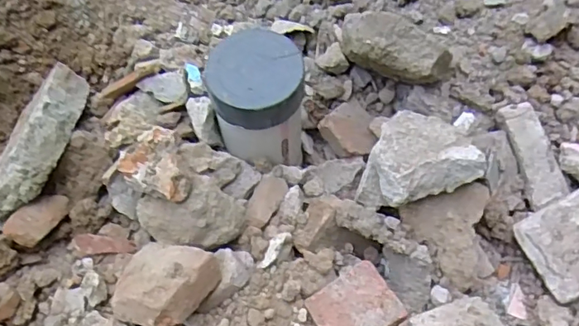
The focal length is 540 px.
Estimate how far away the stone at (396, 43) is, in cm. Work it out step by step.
Edge pixels: (341, 28), (450, 65)
True size ~ 15.1 cm
Size in the image = sqrt((450 - 341)**2 + (65 - 28)**2) = 115 px
Depth = focal length * true size / size in the image = 540 * 15.1 / 115 = 70.9 cm
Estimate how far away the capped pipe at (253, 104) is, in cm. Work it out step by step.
Edge pixels: (253, 28), (253, 162)
True size ~ 17.4 cm
Size in the image = 162 - 28 = 134 px
Depth = focal length * true size / size in the image = 540 * 17.4 / 134 = 70.1 cm
